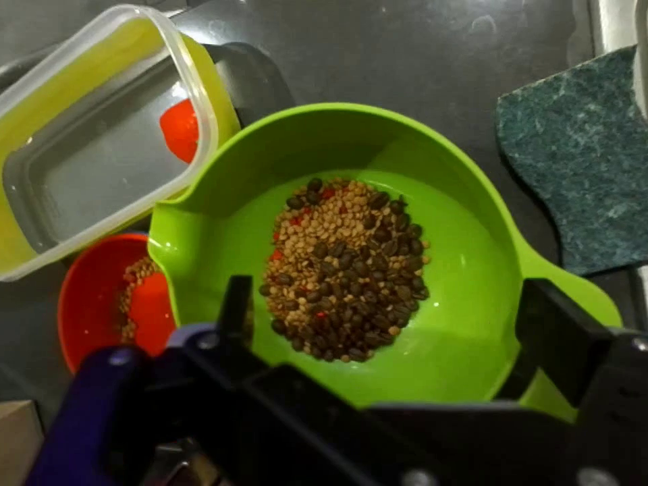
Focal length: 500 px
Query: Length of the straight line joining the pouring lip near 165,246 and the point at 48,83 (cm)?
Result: 16.1
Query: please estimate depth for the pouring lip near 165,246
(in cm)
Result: 28.5
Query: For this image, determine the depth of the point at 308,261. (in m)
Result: 0.320
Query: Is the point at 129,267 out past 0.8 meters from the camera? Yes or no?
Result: no
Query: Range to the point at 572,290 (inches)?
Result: 8.4
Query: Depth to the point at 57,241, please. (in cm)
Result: 41.4
